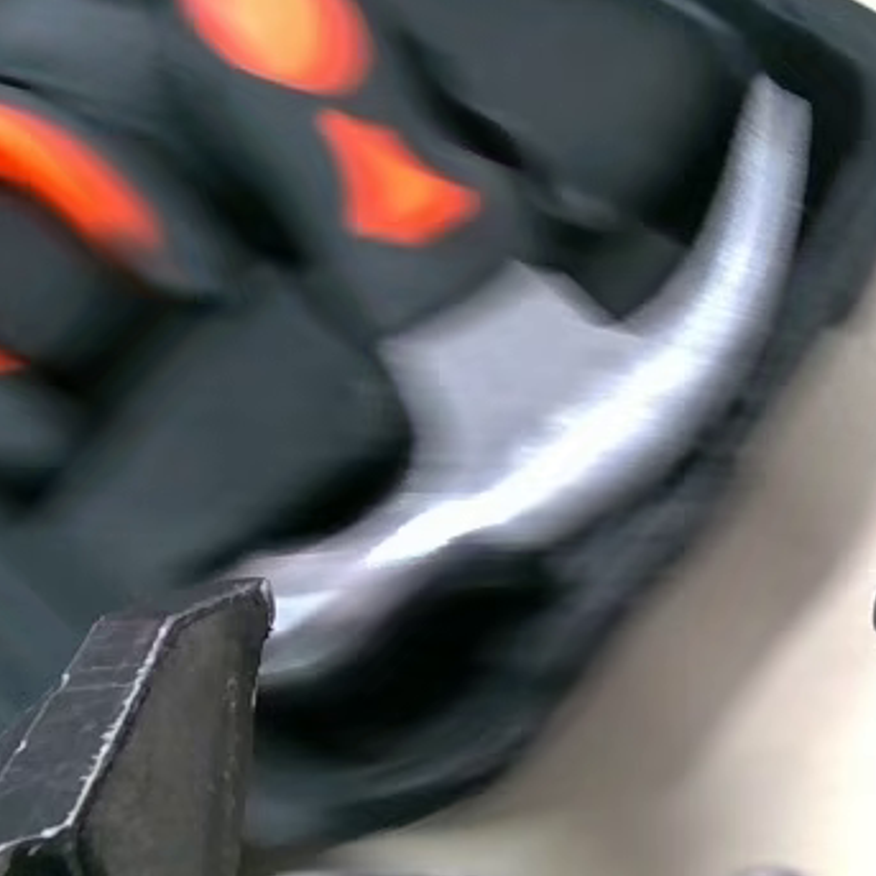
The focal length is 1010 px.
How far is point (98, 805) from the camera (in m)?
0.06
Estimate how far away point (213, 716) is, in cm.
8.3
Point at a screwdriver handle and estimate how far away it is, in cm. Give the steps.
Location: (297, 77)
Opposite edges: (248, 188), (408, 69)
Span in pixels = √((408 − 248)² + (188 − 69)²) = 199 px
Real span ≈ 3.4 cm
Distance from the camera = focal length × real span ÷ span in pixels = 1010 × 3.4 ÷ 199 = 17.3 cm
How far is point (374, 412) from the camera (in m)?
0.15
